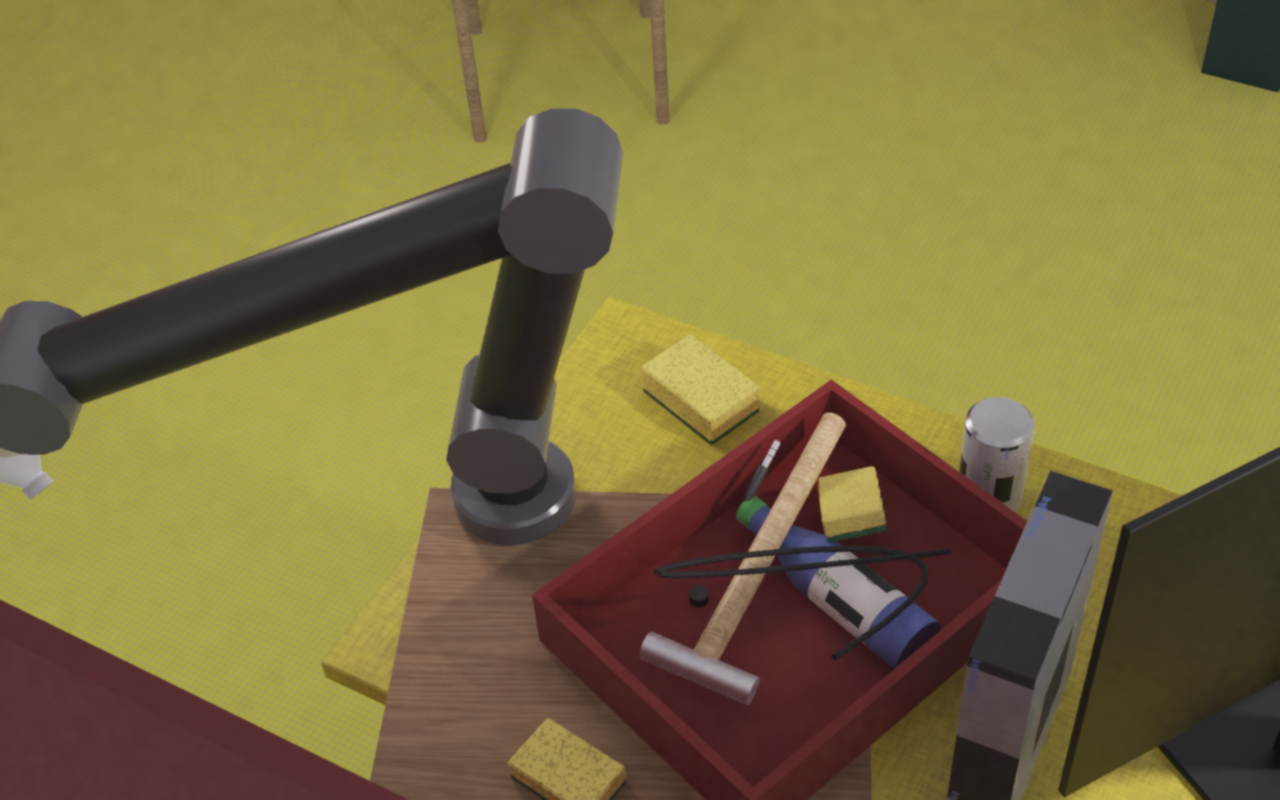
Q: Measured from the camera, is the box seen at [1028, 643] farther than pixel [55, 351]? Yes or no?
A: no
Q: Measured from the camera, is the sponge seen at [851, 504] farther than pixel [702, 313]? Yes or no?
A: no
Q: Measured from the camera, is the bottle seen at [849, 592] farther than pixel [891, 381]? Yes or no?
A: no
